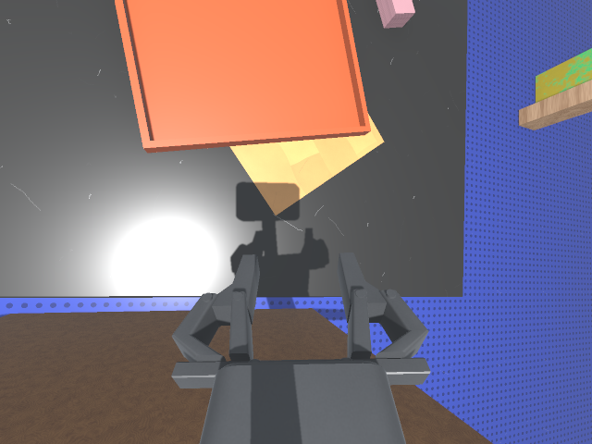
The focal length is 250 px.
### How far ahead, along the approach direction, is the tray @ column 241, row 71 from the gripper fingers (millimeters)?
245

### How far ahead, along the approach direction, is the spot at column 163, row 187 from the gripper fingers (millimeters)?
134

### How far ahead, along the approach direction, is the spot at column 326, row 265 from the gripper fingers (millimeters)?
122

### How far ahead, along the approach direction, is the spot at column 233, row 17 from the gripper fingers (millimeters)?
285

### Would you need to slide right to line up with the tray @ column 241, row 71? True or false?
False

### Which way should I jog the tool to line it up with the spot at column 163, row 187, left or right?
left

